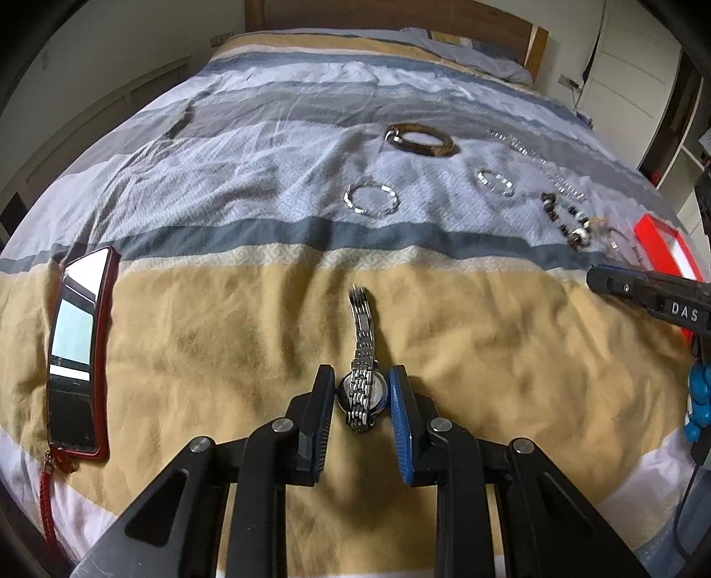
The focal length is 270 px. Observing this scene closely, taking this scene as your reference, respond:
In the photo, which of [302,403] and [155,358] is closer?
[302,403]

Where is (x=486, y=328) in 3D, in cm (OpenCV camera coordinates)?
(6.7, 1.4, 13.5)

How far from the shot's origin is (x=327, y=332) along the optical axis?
13.4cm

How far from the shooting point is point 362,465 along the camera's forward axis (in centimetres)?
10.1

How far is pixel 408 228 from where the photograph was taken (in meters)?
0.17

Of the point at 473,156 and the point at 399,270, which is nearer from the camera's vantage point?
the point at 399,270

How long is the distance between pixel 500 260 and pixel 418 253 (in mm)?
60

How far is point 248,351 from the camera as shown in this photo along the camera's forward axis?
125 mm

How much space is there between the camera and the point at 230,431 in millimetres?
102

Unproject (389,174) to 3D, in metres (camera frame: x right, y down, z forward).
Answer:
(0.023, -0.105, 0.207)

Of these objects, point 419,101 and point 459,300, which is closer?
point 459,300

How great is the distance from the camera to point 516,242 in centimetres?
18.1

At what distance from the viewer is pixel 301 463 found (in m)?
0.06

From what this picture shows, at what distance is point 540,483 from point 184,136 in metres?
0.43

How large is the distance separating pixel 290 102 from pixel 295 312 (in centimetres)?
34.8

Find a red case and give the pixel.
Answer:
[691, 261]

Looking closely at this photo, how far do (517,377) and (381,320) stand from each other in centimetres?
7.8

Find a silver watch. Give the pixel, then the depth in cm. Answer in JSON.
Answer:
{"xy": [361, 391], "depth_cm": 11.2}

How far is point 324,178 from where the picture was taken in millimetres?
196
